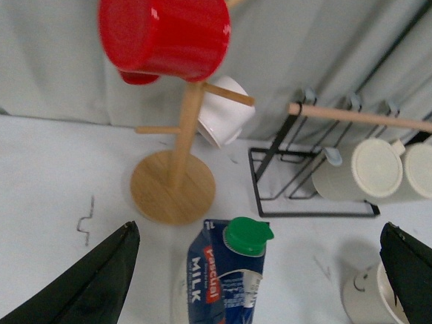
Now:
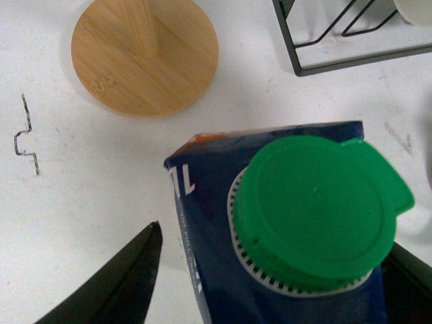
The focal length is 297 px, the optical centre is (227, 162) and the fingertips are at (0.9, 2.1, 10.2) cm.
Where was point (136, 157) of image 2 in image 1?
[152, 247]
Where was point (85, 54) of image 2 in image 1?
[138, 180]
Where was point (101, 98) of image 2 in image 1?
[141, 206]
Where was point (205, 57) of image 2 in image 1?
[207, 196]
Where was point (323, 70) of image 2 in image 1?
[276, 217]
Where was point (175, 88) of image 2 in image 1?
[185, 209]
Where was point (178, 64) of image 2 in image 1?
[190, 196]
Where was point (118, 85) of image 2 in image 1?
[153, 201]
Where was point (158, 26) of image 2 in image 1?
[184, 174]
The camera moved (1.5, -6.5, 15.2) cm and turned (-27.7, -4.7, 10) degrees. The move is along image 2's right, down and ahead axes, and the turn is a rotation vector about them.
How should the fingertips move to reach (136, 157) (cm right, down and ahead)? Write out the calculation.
In image 1: (152, 247)
Lens distortion: small
Without the rotation = (152, 247) rotated by (27.7, 4.7, -10) degrees = (182, 110)
Shift in y = 110 - 157 = -47 px
Pixels from centre = 110 - 162 = -52 px
Depth = (focal length × move down - pixels from centre × move ahead) / shift = (297 × (-6.5) - (-52) × 15.2) / (-47) = (-1930.5 - (-790.4)) / (-47) = -1140.1 / (-47) = 24.3 cm
Right of the camera = (x - centre x) × depth / focal length = (136 - 227) × 24.3 / 297 = -7.4 cm
Down from the camera = (y - centre y) × depth / focal length = (157 - 162) × 24.3 / 297 = -0.4 cm
From the fingertips = (right, down, depth) - fingertips = (-7.4, -0.4, 24.3) - (0.9, 2.1, 10.2) = (-8.3, -2.5, 14.1) cm
If I closed now, would that point be between the fingertips? no
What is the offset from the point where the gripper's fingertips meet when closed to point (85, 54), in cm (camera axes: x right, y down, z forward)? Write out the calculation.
In image 1: (138, 180)
Lens distortion: small
Without the rotation = (138, 180) rotated by (27.7, 4.7, -10) degrees = (150, 45)
Shift in x = 150 - 85 = 65 px
Pixels from centre = 150 - 227 = -77 px
Depth = (focal length × move right - pixels from centre × move ahead) / shift = (297 × 1.5 - (-77) × 15.2) / 65 = (445.5 - (-1170.4)) / 65 = 1615.9 / 65 = 24.9 cm
Right of the camera = (x - centre x) × depth / focal length = (85 - 227) × 24.9 / 297 = -11.9 cm
Down from the camera = (y - centre y) × depth / focal length = (54 - 162) × 24.9 / 297 = -9.1 cm
From the fingertips = (right, down, depth) - fingertips = (-11.9, -9.1, 24.9) - (0.9, 2.1, 10.2) = (-12.8, -11.2, 14.7) cm
If I closed now, would that point be between the fingertips? no
